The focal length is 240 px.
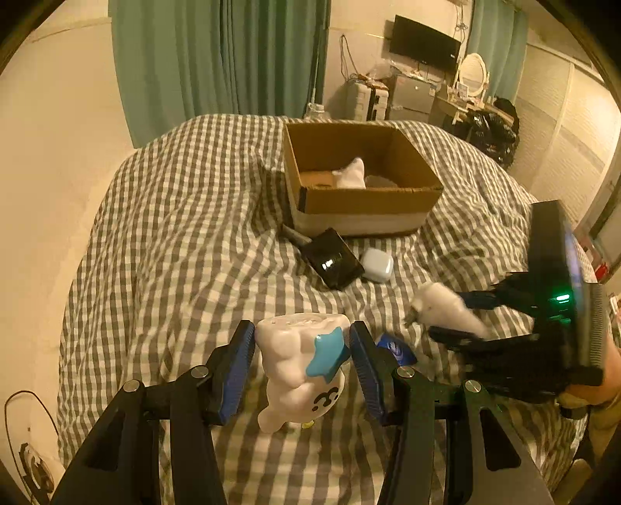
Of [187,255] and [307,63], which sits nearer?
[187,255]

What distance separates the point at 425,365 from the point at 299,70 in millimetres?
2364

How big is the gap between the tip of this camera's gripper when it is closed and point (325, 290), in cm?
16.2

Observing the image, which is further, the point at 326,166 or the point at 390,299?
the point at 326,166

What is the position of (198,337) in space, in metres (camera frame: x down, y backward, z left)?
(0.059, -0.177, 0.084)

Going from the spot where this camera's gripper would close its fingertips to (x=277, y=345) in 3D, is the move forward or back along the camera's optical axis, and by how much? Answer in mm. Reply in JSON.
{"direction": "back", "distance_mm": 28}

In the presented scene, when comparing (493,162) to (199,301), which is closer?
(199,301)

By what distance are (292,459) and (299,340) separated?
0.103m

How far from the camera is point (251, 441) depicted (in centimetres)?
13.2

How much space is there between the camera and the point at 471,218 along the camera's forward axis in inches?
13.27

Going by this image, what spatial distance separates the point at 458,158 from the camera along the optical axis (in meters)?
0.454

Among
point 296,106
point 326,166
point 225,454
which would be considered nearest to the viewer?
point 225,454

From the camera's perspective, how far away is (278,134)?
470 millimetres

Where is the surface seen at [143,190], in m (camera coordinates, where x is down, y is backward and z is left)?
(-0.131, -0.340, 0.278)

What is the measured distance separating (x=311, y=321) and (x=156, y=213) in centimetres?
32.4

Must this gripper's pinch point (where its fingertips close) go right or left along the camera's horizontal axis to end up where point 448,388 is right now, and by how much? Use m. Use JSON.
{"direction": "right", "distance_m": 0.053}

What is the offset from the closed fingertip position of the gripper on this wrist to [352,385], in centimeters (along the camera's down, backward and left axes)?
(6.8, -5.1, -4.4)

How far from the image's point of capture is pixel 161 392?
0.067m

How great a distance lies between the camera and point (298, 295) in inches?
9.40

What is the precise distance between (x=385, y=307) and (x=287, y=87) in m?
2.237

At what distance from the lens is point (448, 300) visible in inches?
6.75

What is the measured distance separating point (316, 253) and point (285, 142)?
0.211m

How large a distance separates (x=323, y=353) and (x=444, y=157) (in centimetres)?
56.3

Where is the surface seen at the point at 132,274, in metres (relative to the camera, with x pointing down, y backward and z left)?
(0.014, -0.279, 0.239)

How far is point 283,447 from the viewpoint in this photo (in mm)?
132

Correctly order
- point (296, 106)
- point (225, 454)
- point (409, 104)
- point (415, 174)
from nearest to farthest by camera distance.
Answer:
point (225, 454)
point (415, 174)
point (409, 104)
point (296, 106)

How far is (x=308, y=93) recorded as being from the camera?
186.9cm
